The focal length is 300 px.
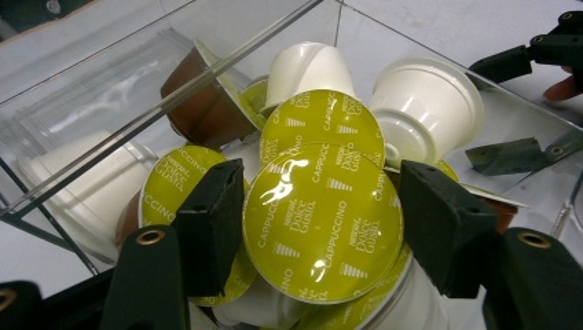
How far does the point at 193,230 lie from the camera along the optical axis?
69 millimetres

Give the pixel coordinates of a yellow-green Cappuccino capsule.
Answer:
(321, 223)
